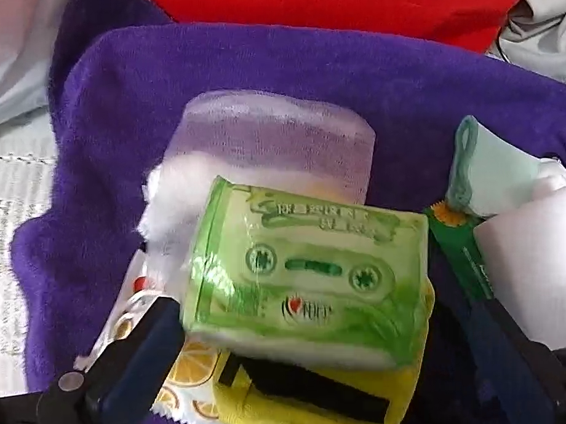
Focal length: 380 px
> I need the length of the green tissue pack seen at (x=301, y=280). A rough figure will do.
About 7 cm
